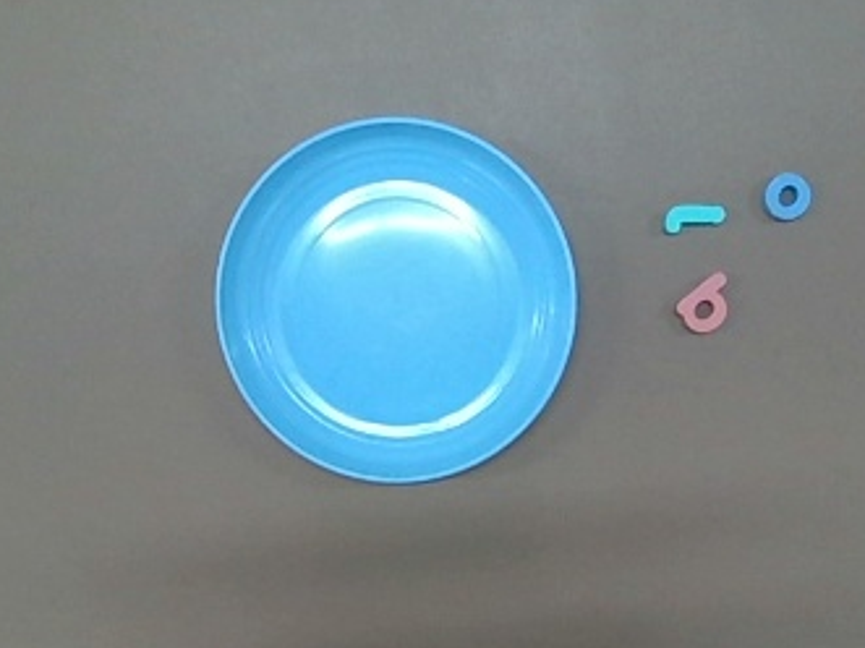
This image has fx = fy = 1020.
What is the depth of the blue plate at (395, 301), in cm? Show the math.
True span ~ 19.8 cm
Opposite edges: (397, 118), (397, 482)
Span in the image = 482 - 118 = 364 px
Distance from the camera = focal length * true span / span in the image = 1020 * 19.8 / 364 = 55.5 cm
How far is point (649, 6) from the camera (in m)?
0.544
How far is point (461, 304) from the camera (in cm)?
57.1
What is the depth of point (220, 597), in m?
0.613
